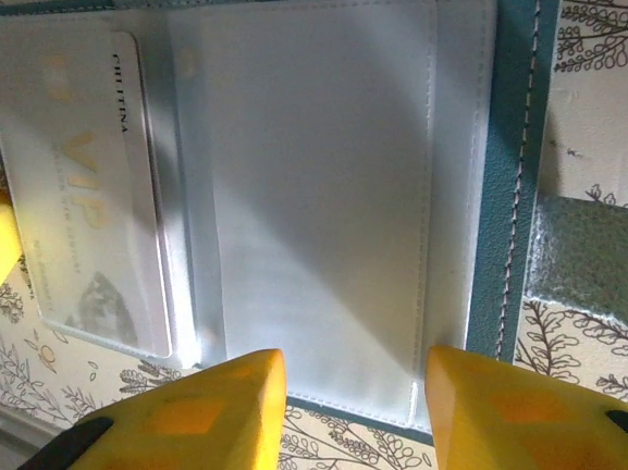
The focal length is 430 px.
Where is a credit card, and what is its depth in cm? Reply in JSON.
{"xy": [88, 231], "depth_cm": 11.8}
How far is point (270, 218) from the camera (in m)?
0.097
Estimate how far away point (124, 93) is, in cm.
10.1
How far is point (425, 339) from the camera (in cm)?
9.2
